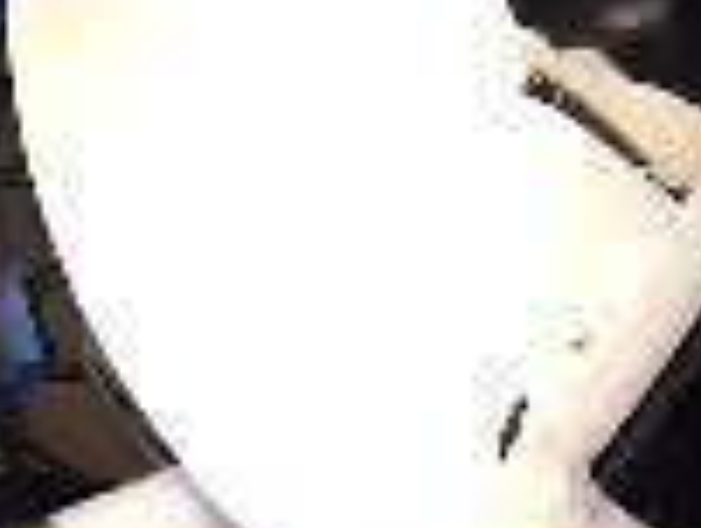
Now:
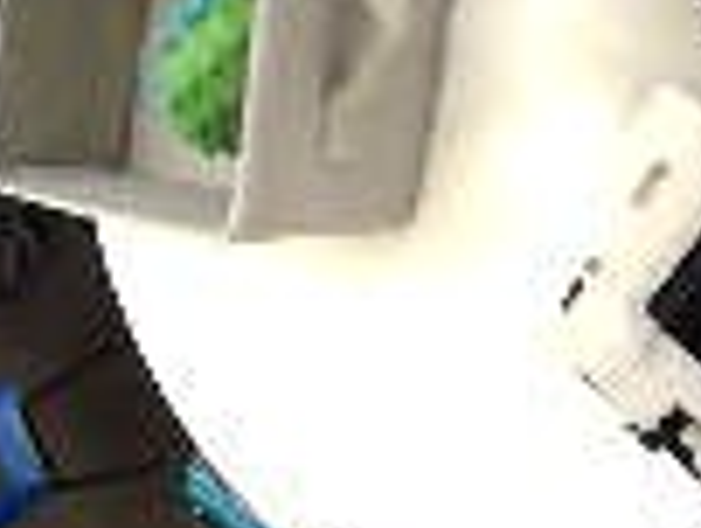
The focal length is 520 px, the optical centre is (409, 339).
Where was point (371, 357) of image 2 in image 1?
out of view
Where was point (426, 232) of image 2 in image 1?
out of view
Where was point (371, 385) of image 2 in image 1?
out of view
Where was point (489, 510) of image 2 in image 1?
[411, 224]
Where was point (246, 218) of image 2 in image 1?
out of view
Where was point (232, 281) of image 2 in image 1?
out of view
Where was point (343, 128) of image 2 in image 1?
out of view
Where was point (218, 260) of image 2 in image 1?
out of view
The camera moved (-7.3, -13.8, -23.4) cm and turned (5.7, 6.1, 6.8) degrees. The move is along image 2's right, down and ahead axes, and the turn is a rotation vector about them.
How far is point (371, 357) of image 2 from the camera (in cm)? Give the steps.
Match in image 1: out of view, so can't triangulate
Depth ~ 38.9 cm
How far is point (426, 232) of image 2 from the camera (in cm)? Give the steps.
Match in image 1: out of view, so can't triangulate
Depth ~ 34.7 cm
